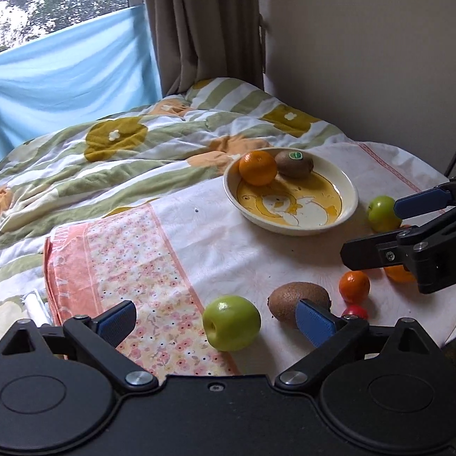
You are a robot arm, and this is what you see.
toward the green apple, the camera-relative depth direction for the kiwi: closer
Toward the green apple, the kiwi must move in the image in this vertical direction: down.
